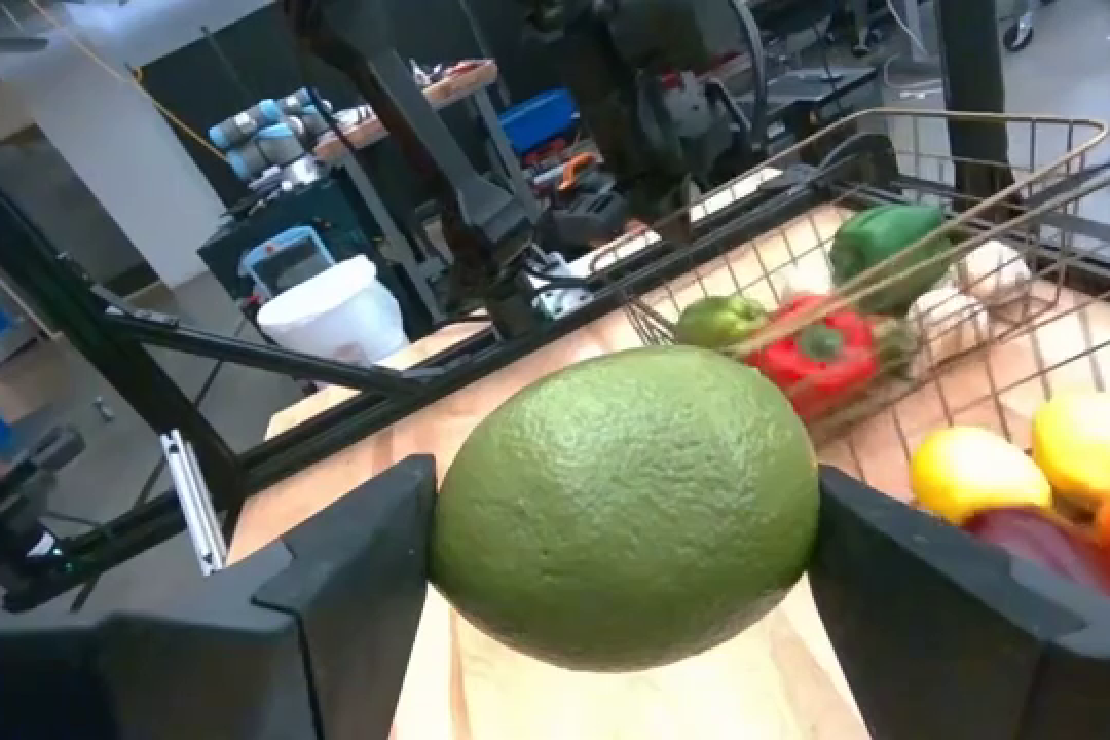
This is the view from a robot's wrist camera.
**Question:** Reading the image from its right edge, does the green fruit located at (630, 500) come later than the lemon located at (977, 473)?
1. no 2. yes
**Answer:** 2

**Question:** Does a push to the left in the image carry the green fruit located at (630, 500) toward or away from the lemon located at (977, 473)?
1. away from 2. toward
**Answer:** 1

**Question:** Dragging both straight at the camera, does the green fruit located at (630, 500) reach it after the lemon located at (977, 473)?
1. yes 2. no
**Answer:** 2

